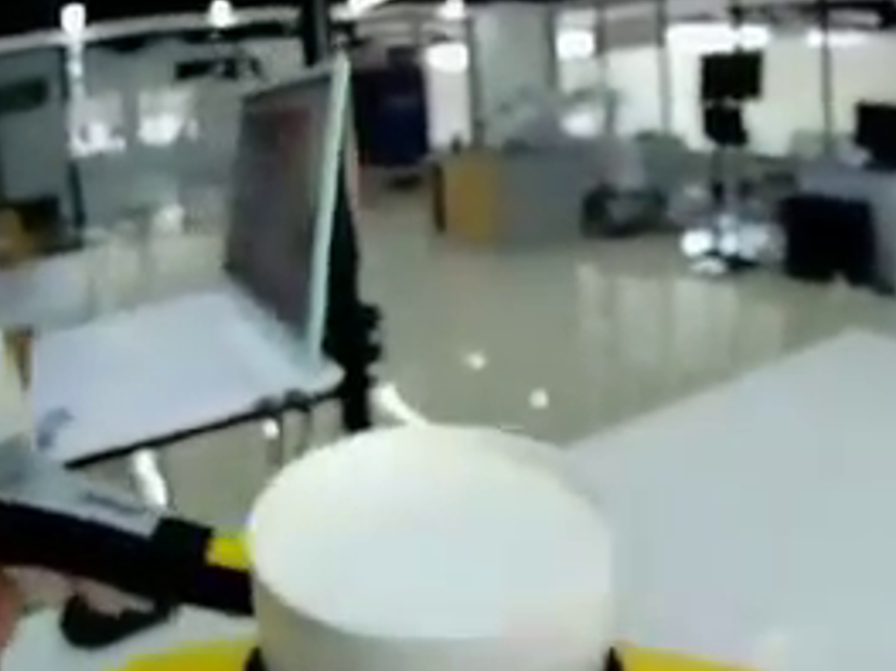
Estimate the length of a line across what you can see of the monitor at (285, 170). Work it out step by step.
True span ≈ 21.1 cm
Endpoints: (270, 314), (296, 77)
Span in the image = √((296 - 270)² + (314 - 77)²) = 238 px
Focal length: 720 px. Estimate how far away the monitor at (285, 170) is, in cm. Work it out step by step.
Distance from the camera = focal length × true span / span in the image = 720 × 21.1 / 238 = 63.8 cm
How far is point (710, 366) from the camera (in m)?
3.158
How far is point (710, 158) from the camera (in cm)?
511.5
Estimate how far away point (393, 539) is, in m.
0.093
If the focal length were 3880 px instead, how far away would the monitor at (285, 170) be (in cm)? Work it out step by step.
Distance from the camera = focal length × true span / span in the image = 3880 × 21.1 / 238 = 344.0 cm
